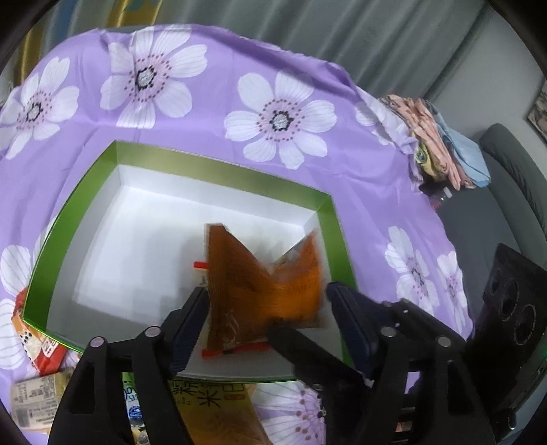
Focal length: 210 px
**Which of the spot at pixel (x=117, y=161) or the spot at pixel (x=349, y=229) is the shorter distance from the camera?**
The spot at pixel (x=117, y=161).

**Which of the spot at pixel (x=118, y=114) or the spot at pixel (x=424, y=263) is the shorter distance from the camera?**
The spot at pixel (x=118, y=114).

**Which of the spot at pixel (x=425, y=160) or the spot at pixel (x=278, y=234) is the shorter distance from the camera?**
The spot at pixel (x=278, y=234).

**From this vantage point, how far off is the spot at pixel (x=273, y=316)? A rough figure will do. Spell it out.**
Thirteen centimetres.

